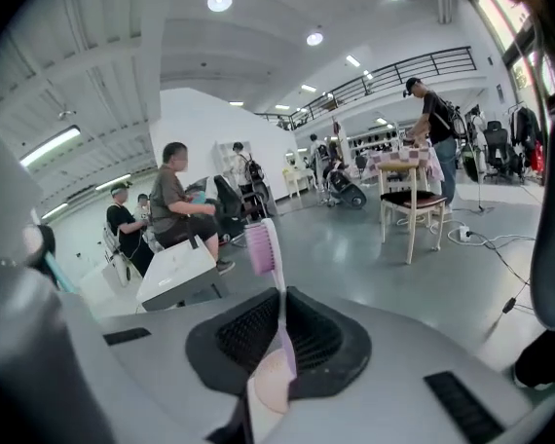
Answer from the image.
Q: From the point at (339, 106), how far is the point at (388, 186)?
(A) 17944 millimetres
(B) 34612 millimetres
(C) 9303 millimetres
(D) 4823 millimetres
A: D
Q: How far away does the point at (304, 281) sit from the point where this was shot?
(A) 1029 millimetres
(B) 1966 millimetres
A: A
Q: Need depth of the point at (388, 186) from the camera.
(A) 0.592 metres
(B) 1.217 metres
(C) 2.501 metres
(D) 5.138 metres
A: B
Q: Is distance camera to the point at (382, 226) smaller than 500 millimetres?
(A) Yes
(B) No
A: B
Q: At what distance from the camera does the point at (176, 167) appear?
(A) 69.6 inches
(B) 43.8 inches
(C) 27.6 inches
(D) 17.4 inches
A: B
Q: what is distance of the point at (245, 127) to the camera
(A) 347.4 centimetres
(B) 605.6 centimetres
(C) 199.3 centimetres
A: A
